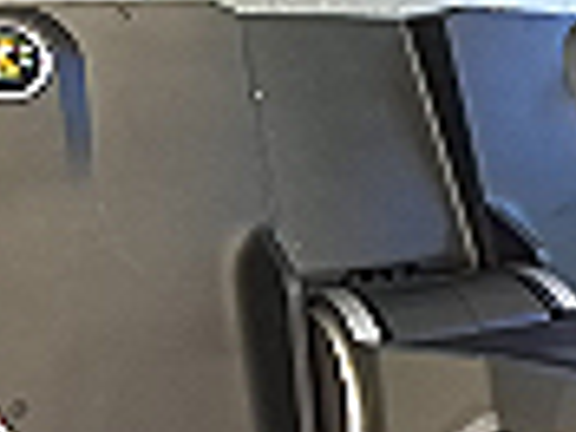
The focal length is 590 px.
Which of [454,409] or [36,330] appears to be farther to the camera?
[36,330]

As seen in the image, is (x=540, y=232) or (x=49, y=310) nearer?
(x=49, y=310)

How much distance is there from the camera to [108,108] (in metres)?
0.436

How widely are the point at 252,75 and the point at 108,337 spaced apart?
253mm

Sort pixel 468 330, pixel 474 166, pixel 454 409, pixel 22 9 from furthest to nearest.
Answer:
pixel 474 166
pixel 22 9
pixel 468 330
pixel 454 409

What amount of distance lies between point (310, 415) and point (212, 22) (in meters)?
0.307

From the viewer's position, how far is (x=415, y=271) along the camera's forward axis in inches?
20.05

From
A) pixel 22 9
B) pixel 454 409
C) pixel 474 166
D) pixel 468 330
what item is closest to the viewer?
pixel 454 409

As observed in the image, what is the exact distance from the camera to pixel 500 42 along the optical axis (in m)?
0.558

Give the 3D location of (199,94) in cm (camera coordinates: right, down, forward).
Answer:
(-6.8, -9.4, 45.7)

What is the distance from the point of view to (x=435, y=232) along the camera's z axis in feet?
1.737

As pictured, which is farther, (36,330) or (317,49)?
(317,49)

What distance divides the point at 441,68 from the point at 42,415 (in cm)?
43.5

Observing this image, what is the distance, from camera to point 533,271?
0.438 meters

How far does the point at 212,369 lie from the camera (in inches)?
16.05

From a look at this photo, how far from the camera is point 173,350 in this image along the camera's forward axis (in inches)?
16.02

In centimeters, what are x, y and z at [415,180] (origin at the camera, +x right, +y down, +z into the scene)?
(11.5, -3.3, 53.7)

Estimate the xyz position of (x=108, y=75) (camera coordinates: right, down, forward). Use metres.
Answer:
(-0.134, -0.105, 0.440)

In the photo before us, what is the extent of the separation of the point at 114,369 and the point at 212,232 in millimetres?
116

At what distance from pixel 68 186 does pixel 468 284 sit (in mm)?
286

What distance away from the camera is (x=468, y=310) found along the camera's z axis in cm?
38.7

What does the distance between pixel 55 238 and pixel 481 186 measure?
35.1 cm

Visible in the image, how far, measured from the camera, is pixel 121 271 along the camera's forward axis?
0.414 meters
